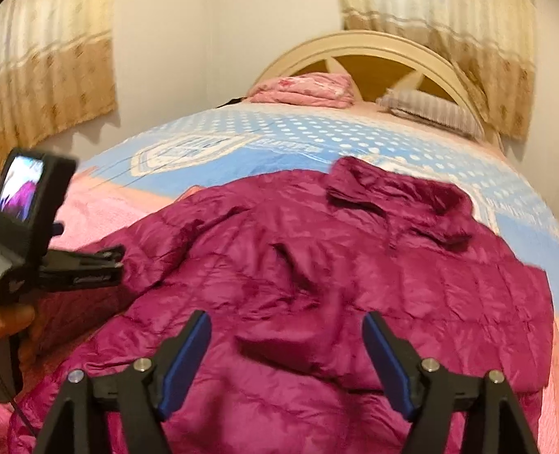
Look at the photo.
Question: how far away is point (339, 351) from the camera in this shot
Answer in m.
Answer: about 0.158m

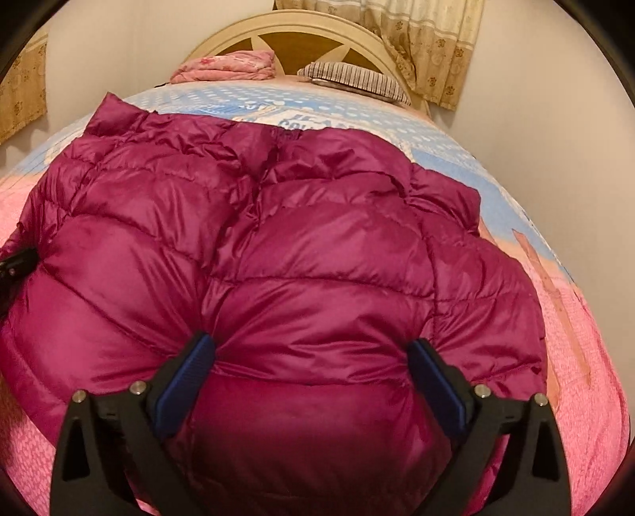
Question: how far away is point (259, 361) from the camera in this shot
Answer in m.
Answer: about 0.102m

